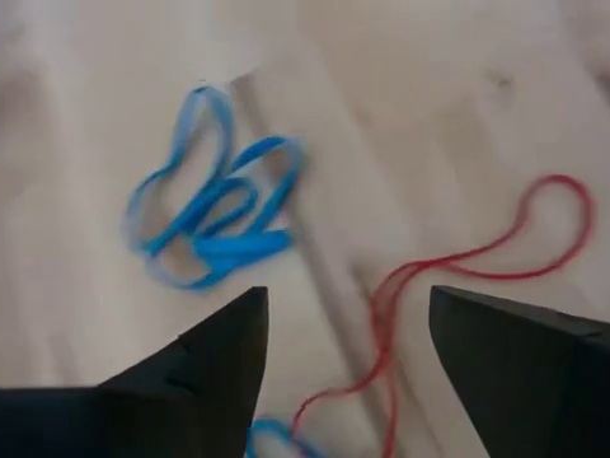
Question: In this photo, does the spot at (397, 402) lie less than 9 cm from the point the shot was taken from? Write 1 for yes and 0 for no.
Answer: 0

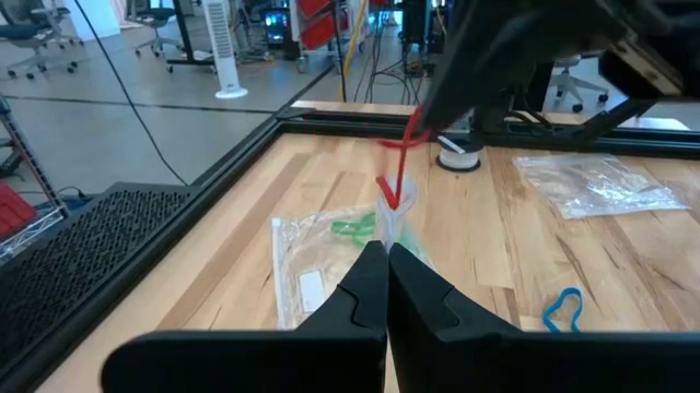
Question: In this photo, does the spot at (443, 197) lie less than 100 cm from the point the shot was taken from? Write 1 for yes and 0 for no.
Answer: 1

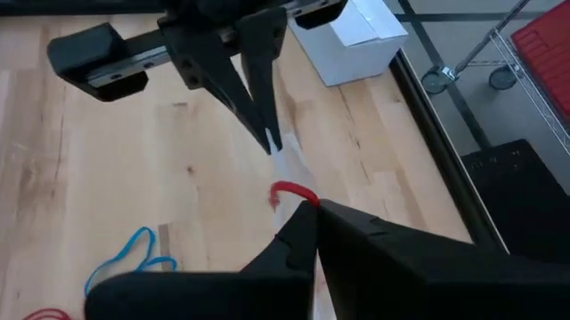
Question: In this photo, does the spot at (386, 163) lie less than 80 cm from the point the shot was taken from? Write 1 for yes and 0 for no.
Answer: 1

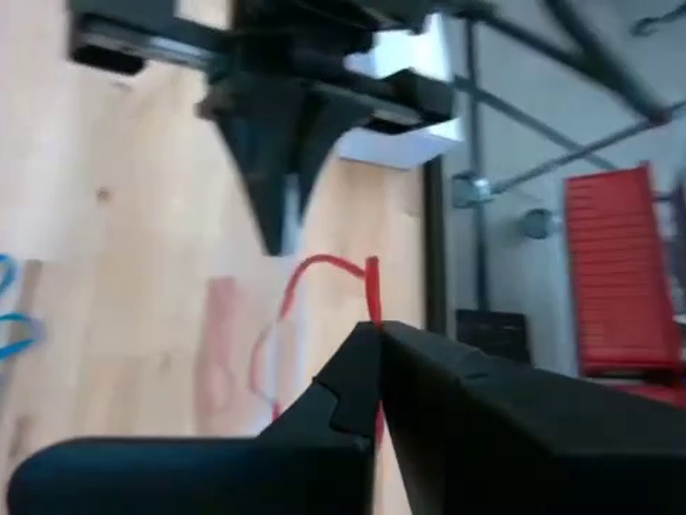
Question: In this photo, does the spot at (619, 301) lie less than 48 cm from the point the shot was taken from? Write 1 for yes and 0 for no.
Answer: 0

